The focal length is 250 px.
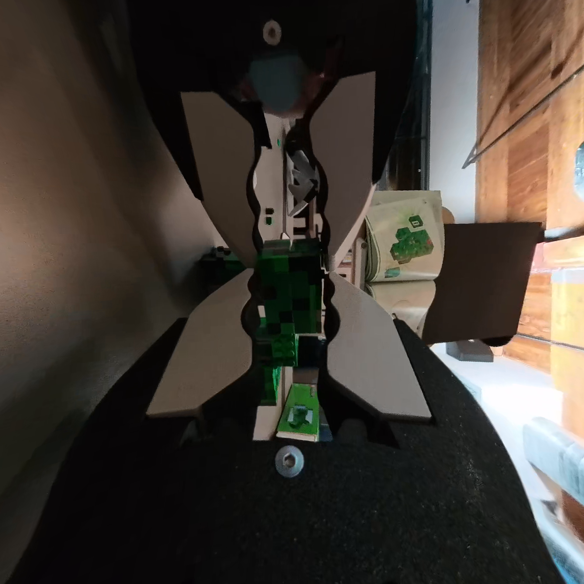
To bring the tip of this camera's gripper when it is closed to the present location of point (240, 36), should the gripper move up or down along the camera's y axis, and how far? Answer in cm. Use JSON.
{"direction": "up", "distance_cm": 7.4}

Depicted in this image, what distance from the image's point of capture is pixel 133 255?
0.11m

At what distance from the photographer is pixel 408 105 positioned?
391.5 centimetres

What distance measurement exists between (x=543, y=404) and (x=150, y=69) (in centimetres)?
367.5

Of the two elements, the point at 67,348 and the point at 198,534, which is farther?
the point at 67,348

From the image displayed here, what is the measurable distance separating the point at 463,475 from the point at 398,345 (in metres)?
0.04

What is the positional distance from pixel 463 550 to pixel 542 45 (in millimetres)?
5227

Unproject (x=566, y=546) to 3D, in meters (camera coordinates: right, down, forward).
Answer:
(2.236, 2.075, 1.998)

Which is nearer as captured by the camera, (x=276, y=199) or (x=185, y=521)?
(x=185, y=521)

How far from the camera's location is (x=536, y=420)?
7.808ft

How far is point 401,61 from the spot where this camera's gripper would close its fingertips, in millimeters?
99

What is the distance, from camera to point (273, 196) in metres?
0.42

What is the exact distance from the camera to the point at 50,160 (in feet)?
0.24

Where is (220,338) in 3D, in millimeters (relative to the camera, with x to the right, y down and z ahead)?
(-24, 16, 83)

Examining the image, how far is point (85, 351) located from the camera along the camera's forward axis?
0.09 metres

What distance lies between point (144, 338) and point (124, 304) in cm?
2.0

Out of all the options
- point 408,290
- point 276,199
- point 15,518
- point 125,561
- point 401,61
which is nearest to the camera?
point 125,561

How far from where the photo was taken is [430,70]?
12.207 ft

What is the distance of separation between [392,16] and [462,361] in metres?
4.19

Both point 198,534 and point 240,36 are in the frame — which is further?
point 240,36

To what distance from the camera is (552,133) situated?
244.4 cm

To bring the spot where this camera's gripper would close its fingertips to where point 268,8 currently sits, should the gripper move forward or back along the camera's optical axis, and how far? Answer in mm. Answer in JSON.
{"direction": "back", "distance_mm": 67}

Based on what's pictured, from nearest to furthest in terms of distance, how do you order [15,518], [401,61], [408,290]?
[15,518] < [401,61] < [408,290]

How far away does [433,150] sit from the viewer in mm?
3750

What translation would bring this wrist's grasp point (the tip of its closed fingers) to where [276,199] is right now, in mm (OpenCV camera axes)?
(-28, -159, 303)

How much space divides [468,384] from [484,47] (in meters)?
4.69

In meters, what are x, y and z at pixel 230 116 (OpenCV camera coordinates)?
(-0.024, -0.069, 0.096)
